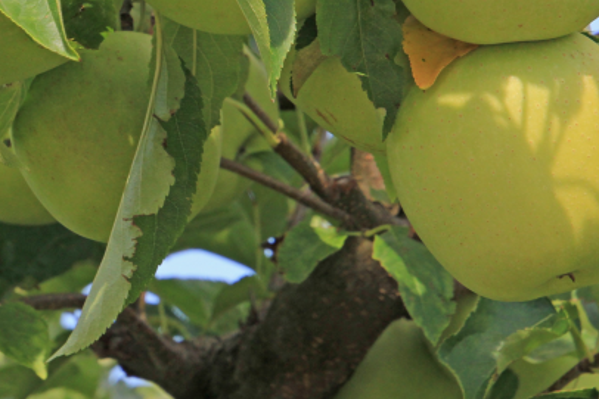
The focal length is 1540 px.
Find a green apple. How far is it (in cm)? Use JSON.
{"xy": [525, 167], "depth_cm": 42.4}
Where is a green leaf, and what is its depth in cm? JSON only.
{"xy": [149, 198], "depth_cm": 45.0}
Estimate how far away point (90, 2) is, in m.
0.43
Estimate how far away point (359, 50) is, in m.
0.44
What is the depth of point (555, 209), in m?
0.42
